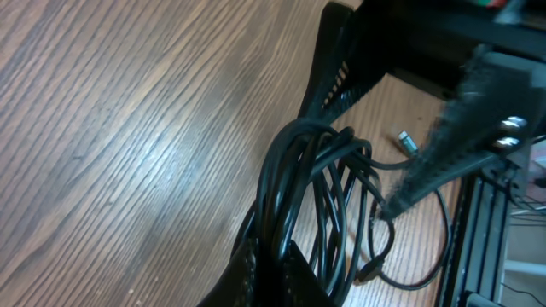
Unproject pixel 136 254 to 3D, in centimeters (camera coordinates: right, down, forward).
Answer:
(-11.1, 8.2, 22.3)

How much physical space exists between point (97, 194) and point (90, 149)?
38 millimetres

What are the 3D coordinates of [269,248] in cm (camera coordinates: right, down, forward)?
(-0.1, 2.9, 8.6)

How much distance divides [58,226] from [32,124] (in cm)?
8.5

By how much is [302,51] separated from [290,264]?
281 mm

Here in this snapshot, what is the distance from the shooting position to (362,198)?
29.1 centimetres

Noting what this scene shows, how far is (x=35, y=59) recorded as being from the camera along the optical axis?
9.07 inches

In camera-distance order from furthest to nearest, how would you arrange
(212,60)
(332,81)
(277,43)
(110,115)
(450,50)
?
(277,43) > (212,60) > (110,115) > (332,81) > (450,50)

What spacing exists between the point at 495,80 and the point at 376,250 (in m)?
0.229

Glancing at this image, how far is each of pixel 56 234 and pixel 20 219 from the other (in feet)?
0.087

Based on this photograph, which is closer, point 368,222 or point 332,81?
point 332,81

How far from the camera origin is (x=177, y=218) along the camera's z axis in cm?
23.7

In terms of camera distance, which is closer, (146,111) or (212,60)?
(146,111)

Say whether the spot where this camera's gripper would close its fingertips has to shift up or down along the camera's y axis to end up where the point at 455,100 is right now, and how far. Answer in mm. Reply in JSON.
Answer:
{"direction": "up", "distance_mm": 55}

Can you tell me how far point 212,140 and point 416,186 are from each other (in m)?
0.185

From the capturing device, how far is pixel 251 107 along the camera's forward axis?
279 mm

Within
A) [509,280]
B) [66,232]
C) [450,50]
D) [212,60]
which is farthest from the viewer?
[509,280]

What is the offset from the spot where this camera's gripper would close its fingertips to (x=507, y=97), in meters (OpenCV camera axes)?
(0.084, -0.054, 0.003)

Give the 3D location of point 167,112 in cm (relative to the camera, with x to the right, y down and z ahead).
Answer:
(-9.7, -3.7, 25.4)

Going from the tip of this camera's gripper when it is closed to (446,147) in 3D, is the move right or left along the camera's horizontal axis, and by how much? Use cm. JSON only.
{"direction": "right", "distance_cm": 7.1}

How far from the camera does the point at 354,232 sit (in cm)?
28.5

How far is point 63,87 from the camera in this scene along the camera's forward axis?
0.762 ft

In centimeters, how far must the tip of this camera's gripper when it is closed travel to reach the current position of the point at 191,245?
16.4

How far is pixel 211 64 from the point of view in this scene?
276mm

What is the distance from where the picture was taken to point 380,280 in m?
0.283

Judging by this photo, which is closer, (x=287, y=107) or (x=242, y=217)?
(x=242, y=217)

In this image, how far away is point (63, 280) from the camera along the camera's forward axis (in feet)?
0.674
